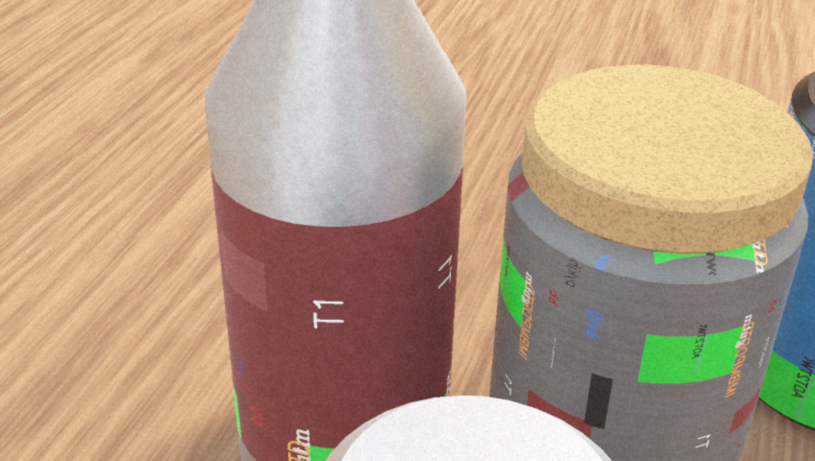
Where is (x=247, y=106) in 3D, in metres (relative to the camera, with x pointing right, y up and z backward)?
(-0.039, 0.030, -0.259)

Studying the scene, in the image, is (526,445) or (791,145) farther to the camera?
(791,145)

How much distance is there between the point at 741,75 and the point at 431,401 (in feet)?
1.463

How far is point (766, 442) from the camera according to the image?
36.1 centimetres

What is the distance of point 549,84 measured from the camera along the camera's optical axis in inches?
22.25

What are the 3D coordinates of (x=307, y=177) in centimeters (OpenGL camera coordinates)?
(-2.4, 1.3, -25.6)

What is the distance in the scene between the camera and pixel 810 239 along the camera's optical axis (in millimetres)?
330

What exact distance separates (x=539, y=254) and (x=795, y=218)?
0.208 ft

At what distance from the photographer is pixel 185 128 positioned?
52.2 cm

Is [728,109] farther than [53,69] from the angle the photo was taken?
No

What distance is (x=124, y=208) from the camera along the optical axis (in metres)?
0.465

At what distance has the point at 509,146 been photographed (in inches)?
20.22

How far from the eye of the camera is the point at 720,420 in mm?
278

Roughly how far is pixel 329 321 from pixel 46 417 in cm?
13.6

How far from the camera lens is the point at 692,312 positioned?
251 millimetres

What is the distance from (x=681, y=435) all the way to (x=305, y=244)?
0.356 ft

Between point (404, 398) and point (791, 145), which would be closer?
point (791, 145)

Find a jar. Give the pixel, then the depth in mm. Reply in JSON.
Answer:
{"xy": [649, 258], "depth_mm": 248}
